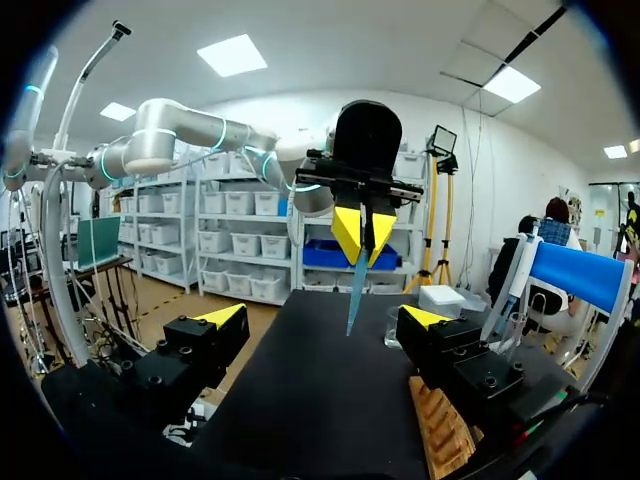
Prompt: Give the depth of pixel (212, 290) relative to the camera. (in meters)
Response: 2.08 m

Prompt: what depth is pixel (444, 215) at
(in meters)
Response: 2.21 m

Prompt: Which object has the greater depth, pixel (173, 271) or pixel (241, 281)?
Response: pixel (173, 271)

